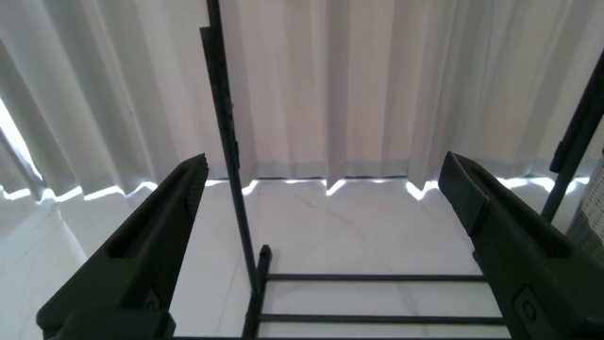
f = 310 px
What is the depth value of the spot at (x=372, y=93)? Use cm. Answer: 121.9 cm, roughly.
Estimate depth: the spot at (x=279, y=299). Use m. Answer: Approximately 0.910 m.
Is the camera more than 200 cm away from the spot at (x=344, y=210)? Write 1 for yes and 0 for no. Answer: 0
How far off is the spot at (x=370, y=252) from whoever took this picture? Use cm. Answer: It's about 105.6 cm away.
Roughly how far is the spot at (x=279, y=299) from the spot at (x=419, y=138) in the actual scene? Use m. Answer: They're about 0.855 m apart.
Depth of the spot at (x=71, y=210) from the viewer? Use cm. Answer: Approximately 130.6 cm.
